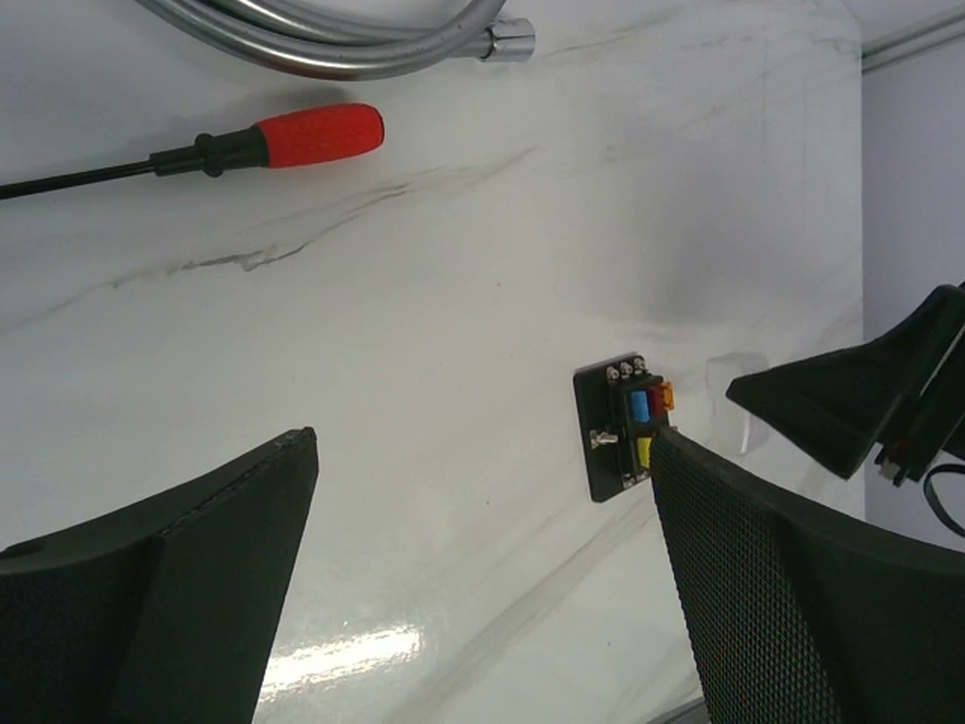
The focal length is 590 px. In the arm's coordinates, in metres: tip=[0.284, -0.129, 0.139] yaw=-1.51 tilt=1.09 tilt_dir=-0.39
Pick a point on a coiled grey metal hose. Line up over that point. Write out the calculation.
Coiled grey metal hose: at (282, 36)
Where the gripper would land: (268, 418)
Offset right in the picture ~ -0.004 m
Offset up in the picture ~ 0.157 m
Picture right, in the arm's axes = (cos(yaw), sin(yaw)) = (cos(-1.51), sin(-1.51)) = (0.061, -0.998)
Picture up, in the arm's axes = (-sin(yaw), cos(yaw)) = (0.998, 0.061)
Move = offset right * picture right + offset up * picture up = -0.004 * (0.061, -0.998) + 0.157 * (0.998, 0.061) = (0.156, 0.014) m
Target = tip + move = (0.284, -0.129) + (0.156, 0.014) = (0.440, -0.115) m
Length of the move = sqrt(0.156**2 + 0.014**2) = 0.157 m
Already lined up (within 0.02 m)? 0.157 >= 0.02, so no
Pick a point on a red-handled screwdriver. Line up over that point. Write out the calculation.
Red-handled screwdriver: at (323, 134)
Where the gripper would land: (268, 418)
Offset right in the picture ~ 0.013 m
Offset up in the picture ~ 0.120 m
Picture right, in the arm's axes = (cos(yaw), sin(yaw)) = (cos(-1.51), sin(-1.51)) = (0.061, -0.998)
Picture up, in the arm's axes = (-sin(yaw), cos(yaw)) = (0.998, 0.061)
Move = offset right * picture right + offset up * picture up = 0.013 * (0.061, -0.998) + 0.120 * (0.998, 0.061) = (0.121, -0.006) m
Target = tip + move = (0.284, -0.129) + (0.121, -0.006) = (0.405, -0.135) m
Length of the move = sqrt(0.121**2 + (-0.006)**2) = 0.121 m
Already lined up (within 0.02 m)? 0.121 >= 0.02, so no
